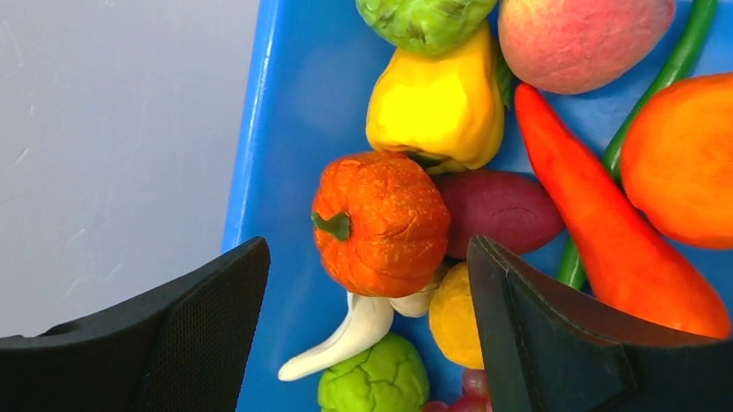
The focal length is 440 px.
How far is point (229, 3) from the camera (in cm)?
31.1
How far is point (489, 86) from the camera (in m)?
0.23
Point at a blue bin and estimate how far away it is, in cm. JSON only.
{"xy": [320, 55], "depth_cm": 23.3}
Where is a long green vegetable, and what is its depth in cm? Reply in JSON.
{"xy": [680, 65], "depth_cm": 20.1}
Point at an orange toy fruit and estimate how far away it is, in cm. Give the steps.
Pixel: (719, 149)
Opposite edges: (718, 74), (718, 248)
Size in pixels = 248 − 74 = 174 px
Actual size ≈ 6.7 cm
Depth = focal length × actual size / size in pixels = 440 × 6.7 / 174 = 16.9 cm
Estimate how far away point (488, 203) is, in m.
0.23
